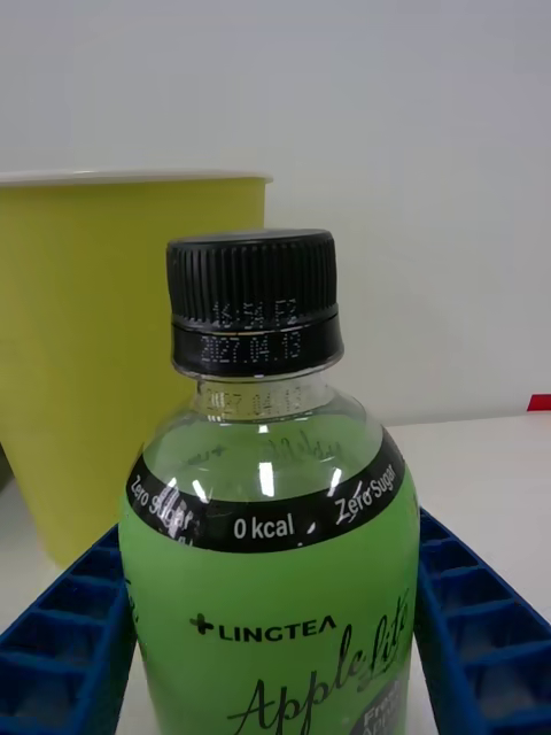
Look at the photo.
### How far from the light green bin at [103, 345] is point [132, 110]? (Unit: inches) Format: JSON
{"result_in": 8.6}

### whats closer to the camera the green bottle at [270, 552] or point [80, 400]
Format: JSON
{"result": "green bottle at [270, 552]"}

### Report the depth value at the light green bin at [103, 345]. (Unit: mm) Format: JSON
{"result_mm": 214}

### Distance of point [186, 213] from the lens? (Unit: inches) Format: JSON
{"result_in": 8.1}

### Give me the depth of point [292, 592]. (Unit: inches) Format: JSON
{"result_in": 3.2}

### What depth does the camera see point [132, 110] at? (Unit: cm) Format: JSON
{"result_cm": 33.4}

